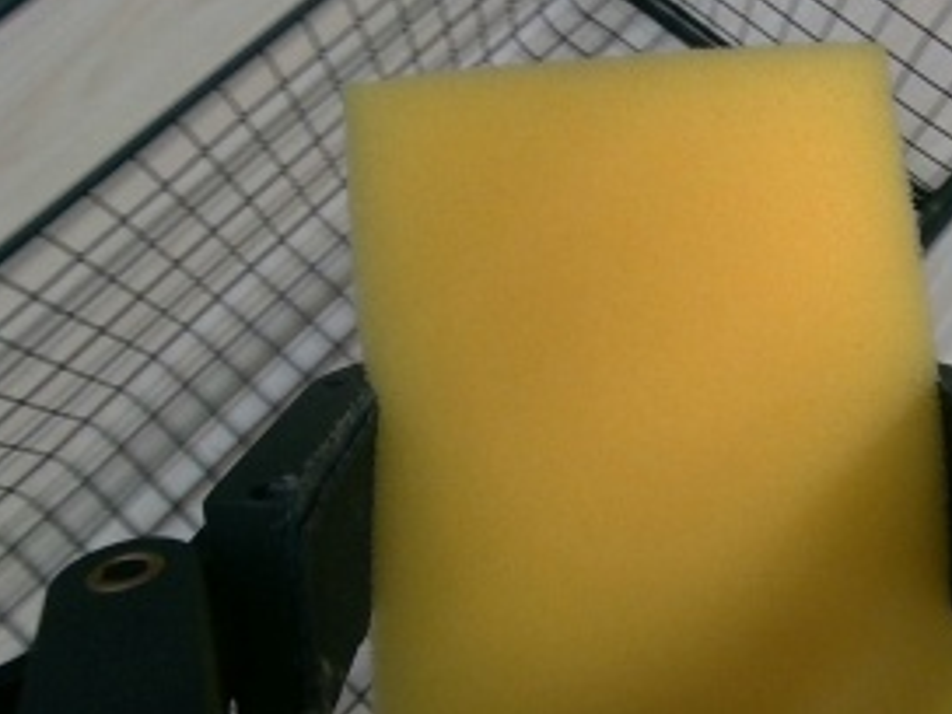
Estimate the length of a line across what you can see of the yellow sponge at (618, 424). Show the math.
Actual size: about 6.2 cm
Endpoints: (384, 436), (936, 408)
Size in pixels = sqrt((936 - 384)^2 + (436 - 408)^2) = 553 px
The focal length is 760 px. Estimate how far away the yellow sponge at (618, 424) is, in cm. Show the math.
Depth = focal length * actual size / size in pixels = 760 * 6.2 / 553 = 8.5 cm
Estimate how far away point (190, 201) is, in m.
0.246
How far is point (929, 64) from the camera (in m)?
0.267
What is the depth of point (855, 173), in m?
0.082
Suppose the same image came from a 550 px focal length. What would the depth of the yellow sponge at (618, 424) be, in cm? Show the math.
Depth = focal length * actual size / size in pixels = 550 * 6.2 / 553 = 6.2 cm
